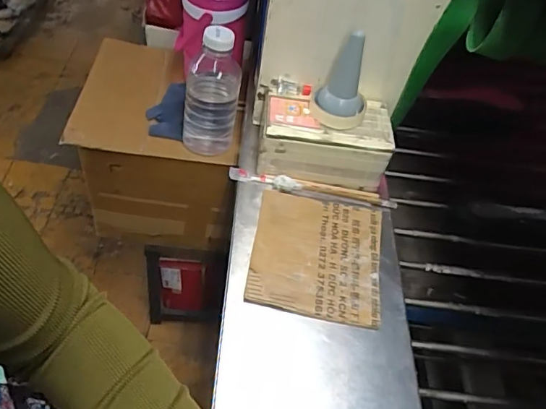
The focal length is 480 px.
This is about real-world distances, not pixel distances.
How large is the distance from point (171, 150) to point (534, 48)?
0.59m

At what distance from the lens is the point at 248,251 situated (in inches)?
26.15

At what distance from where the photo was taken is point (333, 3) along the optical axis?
0.67 meters

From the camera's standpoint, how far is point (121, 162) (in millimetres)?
895

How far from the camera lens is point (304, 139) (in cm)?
70.7

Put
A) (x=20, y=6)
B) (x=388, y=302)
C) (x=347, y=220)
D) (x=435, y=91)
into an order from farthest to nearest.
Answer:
1. (x=20, y=6)
2. (x=435, y=91)
3. (x=347, y=220)
4. (x=388, y=302)

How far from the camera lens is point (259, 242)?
2.183 ft

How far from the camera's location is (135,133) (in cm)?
90.8

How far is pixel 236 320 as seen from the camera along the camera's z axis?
61.3cm

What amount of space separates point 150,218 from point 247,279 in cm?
45.7

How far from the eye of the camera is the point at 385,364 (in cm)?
59.1

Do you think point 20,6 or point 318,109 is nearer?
point 318,109

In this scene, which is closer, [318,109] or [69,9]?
[318,109]

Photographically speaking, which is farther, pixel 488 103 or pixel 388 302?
pixel 488 103

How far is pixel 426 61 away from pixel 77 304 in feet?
2.07

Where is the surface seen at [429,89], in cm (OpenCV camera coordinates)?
(30.1, -22.1, 95.0)

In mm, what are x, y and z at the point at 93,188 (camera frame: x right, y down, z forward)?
(-362, -31, 956)

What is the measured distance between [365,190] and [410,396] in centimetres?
31.8

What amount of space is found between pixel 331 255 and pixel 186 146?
0.38 m

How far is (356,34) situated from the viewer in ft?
2.12

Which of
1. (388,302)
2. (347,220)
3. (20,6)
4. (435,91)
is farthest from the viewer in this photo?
(20,6)

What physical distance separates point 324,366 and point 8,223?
414 mm

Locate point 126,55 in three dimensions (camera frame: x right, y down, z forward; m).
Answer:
(-0.326, -0.332, 1.057)
